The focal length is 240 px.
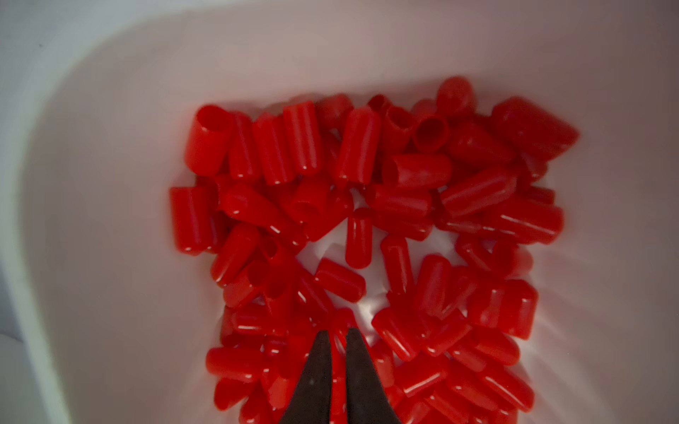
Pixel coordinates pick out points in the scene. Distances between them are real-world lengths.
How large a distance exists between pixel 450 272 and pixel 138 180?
0.388 feet

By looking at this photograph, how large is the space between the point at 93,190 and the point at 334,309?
0.093 metres

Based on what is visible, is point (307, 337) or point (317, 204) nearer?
point (317, 204)

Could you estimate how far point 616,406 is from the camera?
0.076 metres

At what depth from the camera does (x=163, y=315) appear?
0.275 ft

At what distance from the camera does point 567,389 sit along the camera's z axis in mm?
93

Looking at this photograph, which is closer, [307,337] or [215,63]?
[215,63]

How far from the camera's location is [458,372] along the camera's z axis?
111 mm

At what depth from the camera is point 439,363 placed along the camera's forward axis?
0.110 m

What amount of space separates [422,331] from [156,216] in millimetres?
111

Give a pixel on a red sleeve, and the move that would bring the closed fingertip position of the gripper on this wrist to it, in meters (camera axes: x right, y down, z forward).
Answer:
[343,319], offset (0.003, -0.002, 0.014)

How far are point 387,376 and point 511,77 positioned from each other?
121 mm

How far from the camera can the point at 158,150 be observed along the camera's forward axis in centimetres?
7.2

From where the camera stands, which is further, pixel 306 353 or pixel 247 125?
pixel 306 353

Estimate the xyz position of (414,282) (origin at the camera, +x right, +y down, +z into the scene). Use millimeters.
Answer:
(35, 31, 106)

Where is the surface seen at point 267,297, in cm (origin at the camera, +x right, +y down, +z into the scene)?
(-2.6, 3.3, 9.3)

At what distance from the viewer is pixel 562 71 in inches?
2.51

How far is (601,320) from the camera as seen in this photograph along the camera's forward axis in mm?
79
